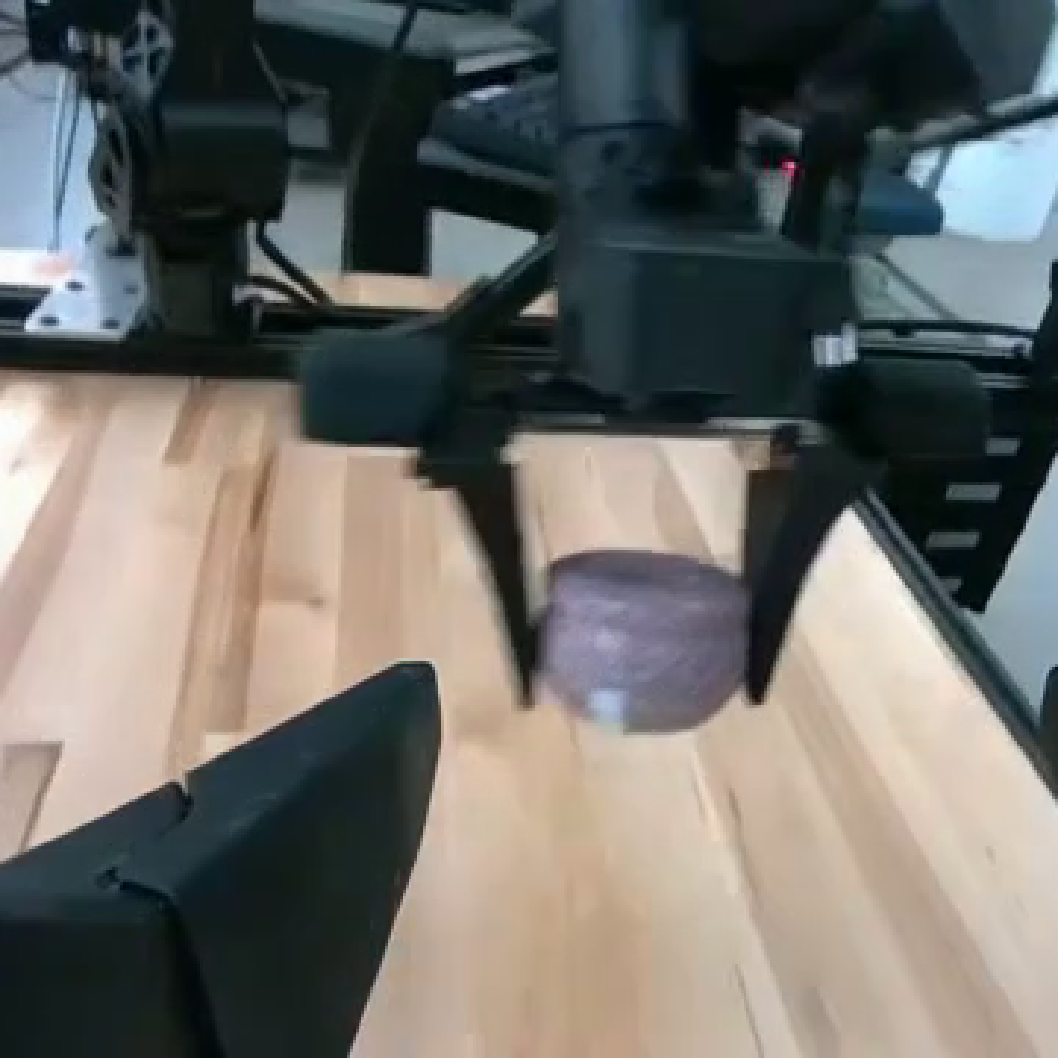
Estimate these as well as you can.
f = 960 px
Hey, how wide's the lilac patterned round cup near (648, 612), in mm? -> about 56 millimetres
